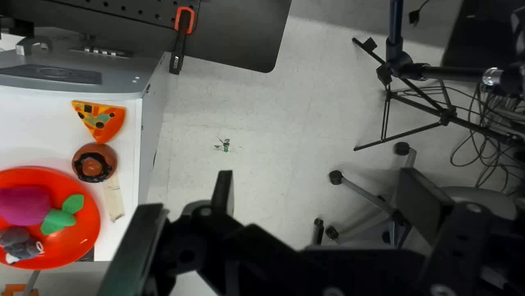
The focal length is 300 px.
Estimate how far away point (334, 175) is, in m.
1.466
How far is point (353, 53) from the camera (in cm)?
129.1
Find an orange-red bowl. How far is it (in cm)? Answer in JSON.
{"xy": [68, 243], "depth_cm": 49.1}
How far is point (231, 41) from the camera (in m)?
0.524
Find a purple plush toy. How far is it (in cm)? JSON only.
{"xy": [24, 200], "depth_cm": 41.7}
